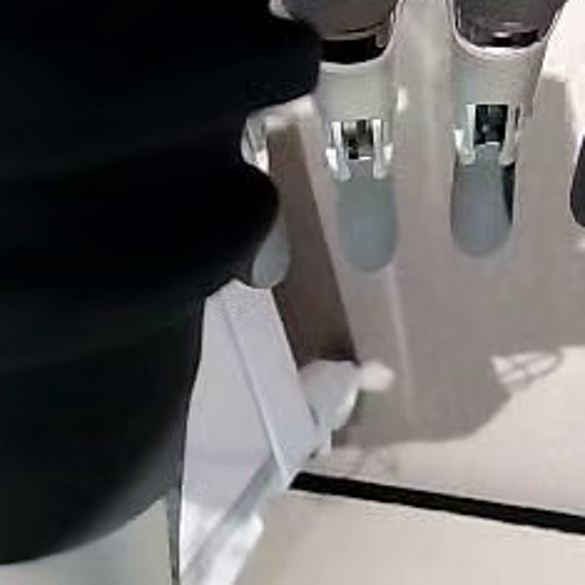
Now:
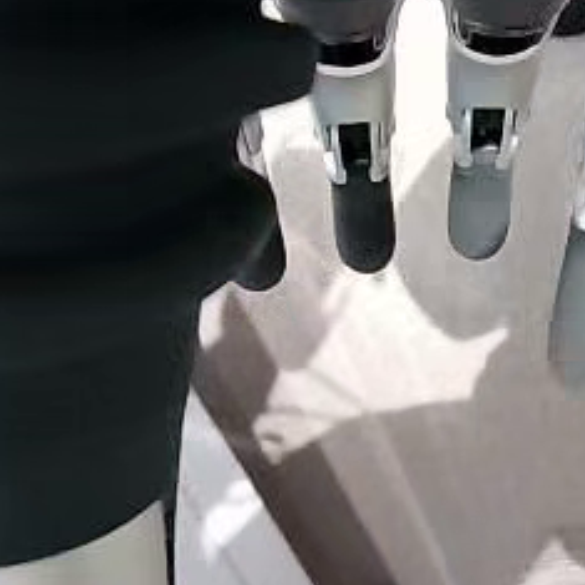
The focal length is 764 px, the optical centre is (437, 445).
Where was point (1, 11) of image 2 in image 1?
on the gripper
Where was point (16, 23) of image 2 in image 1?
on the gripper
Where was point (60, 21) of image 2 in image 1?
on the gripper
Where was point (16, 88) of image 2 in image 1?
on the gripper
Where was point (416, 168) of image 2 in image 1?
out of view
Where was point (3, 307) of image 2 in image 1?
on the gripper
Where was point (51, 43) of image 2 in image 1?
on the gripper
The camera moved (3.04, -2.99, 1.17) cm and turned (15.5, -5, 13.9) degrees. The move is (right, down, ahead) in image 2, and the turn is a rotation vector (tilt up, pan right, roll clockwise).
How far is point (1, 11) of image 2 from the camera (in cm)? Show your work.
Same point in image 1: it moves with the camera, so can't triangulate
Depth by eye ≈ 4.3 cm
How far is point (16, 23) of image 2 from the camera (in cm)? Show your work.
Same point in image 1: it moves with the camera, so can't triangulate
Depth by eye ≈ 4.4 cm
